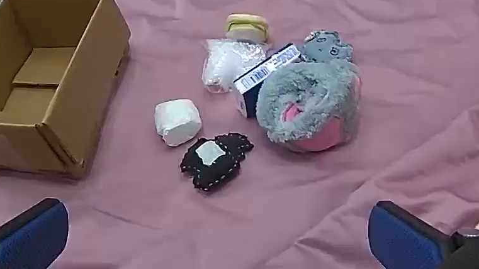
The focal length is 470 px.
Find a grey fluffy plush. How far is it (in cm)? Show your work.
Position in the image: (323, 88)
Edges: (257, 104), (356, 100)
Apparent span = √((356 − 257)² + (104 − 100)²) = 99 px
Real span ≈ 8.9 cm
Depth = focal length × real span / apparent span = 470 × 8.9 / 99 = 42.3 cm
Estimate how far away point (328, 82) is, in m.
0.406
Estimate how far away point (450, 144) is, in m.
0.394
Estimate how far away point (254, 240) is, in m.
0.388
